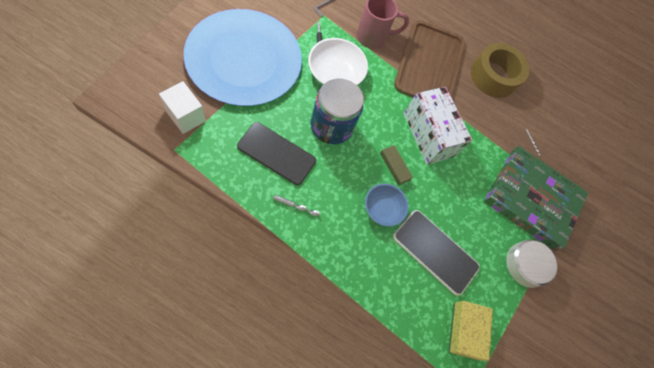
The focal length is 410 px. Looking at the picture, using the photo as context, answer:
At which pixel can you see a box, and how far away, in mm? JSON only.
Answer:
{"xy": [436, 125], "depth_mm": 770}

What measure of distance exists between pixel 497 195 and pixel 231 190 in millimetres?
504

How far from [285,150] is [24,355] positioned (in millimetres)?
1074

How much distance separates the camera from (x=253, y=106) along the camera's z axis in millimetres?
809

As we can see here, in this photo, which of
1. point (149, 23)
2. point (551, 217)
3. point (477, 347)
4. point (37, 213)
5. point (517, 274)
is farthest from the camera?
point (149, 23)

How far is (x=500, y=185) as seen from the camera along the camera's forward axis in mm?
803

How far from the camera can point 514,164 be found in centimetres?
82.6

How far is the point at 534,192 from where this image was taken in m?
0.811

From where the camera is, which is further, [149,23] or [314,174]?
[149,23]

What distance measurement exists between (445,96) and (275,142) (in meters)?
0.341

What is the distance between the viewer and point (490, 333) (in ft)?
2.258

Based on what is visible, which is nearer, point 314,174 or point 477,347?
point 477,347

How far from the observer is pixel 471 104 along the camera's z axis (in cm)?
89.7

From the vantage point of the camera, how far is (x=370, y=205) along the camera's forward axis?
0.768 metres

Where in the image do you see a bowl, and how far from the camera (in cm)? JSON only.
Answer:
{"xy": [386, 204], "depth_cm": 77.6}

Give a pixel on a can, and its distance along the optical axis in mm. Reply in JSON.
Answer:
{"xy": [531, 263], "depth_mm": 748}

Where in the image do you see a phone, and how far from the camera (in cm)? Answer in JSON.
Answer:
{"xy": [277, 153], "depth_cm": 77.3}

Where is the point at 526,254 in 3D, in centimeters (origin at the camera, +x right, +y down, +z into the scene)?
(36.5, 12.9, 75.3)

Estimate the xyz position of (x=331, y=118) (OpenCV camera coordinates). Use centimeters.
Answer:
(0.7, -11.5, 72.2)

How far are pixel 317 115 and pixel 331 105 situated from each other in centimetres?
4.0

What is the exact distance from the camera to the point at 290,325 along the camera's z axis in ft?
4.436
